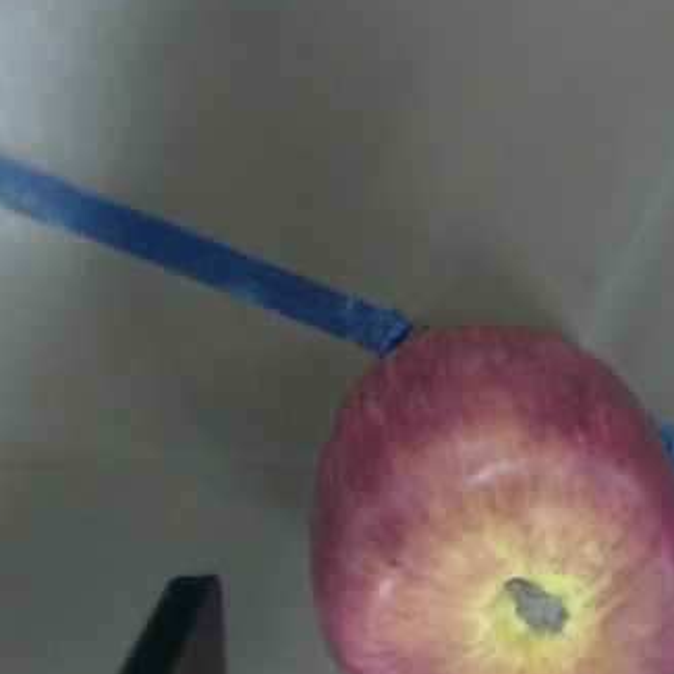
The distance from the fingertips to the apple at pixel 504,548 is 1.6 cm.
